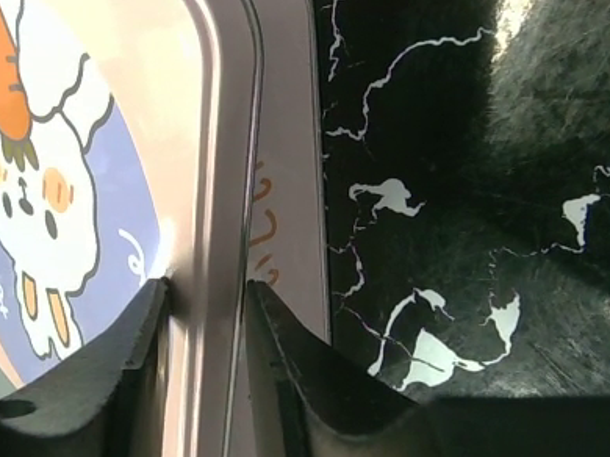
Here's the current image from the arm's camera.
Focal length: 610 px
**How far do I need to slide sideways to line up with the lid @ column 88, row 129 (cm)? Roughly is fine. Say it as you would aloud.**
Left three centimetres

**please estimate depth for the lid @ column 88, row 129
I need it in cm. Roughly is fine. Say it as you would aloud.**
Sixteen centimetres

